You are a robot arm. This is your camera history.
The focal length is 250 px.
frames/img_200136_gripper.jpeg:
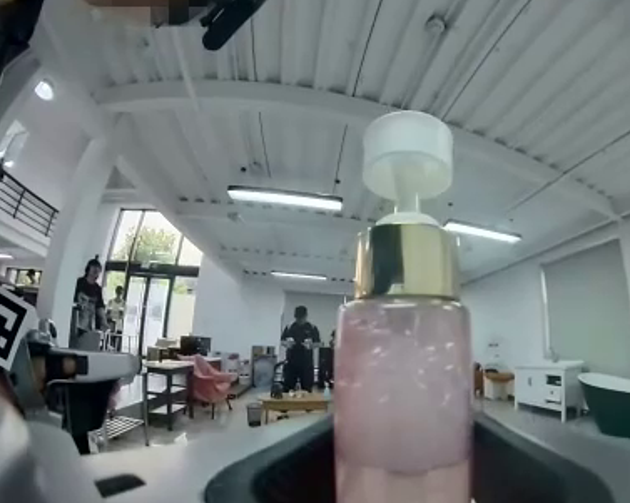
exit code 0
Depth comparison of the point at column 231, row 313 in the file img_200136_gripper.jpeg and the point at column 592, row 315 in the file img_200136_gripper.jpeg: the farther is the point at column 231, row 313 in the file img_200136_gripper.jpeg.
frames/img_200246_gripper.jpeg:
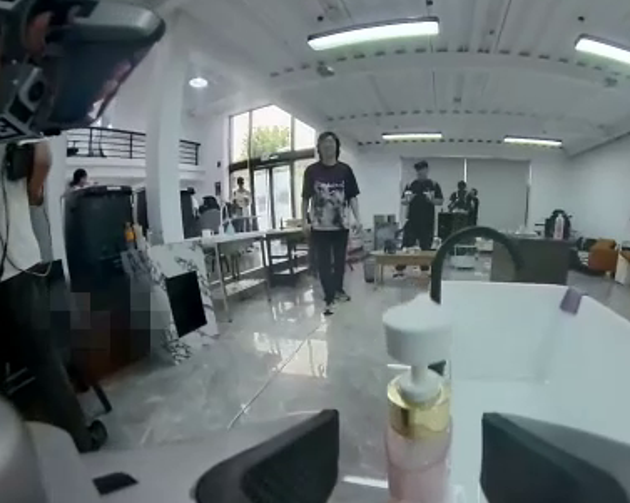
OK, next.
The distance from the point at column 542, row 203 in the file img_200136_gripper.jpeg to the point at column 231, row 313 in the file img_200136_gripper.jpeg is 698 centimeters.
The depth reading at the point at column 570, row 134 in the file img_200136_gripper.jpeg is 136 centimeters.
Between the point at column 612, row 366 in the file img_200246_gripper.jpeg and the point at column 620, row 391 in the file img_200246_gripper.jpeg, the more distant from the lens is the point at column 612, row 366 in the file img_200246_gripper.jpeg.
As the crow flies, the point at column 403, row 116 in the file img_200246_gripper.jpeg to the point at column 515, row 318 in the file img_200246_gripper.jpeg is 467 centimeters.
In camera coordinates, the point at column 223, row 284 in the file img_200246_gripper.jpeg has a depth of 267 centimeters.
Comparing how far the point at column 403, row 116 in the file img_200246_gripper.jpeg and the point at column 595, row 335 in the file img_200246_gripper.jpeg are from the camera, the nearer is the point at column 595, row 335 in the file img_200246_gripper.jpeg.
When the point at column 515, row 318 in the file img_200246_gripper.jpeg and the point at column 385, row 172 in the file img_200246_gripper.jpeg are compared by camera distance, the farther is the point at column 385, row 172 in the file img_200246_gripper.jpeg.
